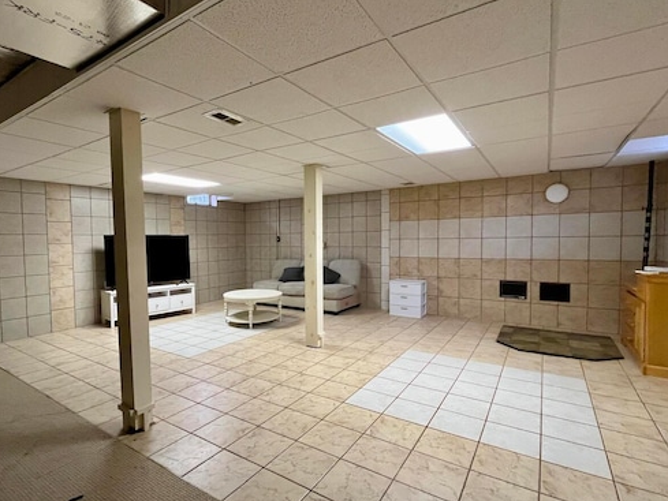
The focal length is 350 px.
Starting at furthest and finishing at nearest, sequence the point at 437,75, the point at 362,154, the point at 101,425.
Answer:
the point at 362,154, the point at 101,425, the point at 437,75

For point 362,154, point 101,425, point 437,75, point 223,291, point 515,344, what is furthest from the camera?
point 223,291

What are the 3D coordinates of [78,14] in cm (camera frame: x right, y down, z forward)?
(-108, -99, 136)

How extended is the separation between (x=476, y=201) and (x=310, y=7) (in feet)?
17.6

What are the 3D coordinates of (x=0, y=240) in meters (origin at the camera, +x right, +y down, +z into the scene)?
(-4.80, -0.14, 4.49)

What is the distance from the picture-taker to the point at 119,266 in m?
2.41

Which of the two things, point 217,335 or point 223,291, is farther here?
point 223,291

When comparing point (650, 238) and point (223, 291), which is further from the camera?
point (223, 291)

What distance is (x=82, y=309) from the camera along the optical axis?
5.48 metres

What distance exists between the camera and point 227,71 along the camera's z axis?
6.21ft

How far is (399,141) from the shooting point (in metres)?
3.53

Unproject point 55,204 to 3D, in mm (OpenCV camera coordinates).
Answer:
(-4463, -737, 5082)

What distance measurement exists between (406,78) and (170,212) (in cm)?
621

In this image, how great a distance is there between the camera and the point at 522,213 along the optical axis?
19.3 ft

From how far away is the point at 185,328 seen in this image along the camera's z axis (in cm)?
553

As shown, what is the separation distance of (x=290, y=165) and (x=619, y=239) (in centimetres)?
471

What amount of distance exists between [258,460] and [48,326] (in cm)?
494

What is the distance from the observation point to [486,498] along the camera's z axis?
1.95 metres

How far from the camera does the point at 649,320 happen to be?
375 centimetres

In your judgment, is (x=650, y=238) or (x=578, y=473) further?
(x=650, y=238)

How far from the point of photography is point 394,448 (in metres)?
2.38

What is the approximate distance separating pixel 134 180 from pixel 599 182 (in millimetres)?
6007

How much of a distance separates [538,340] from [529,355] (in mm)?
728
